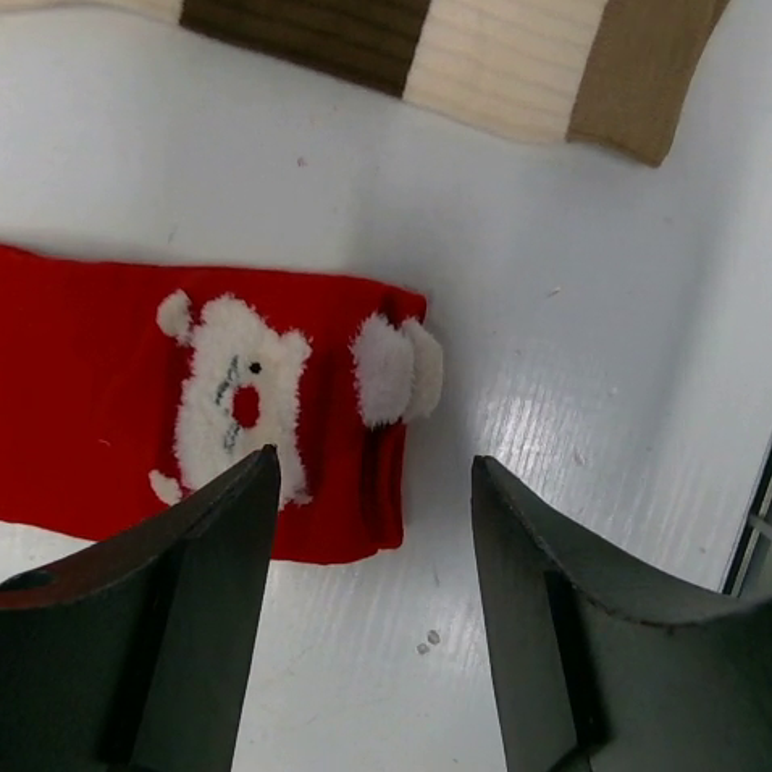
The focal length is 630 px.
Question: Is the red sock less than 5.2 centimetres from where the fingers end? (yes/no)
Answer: no

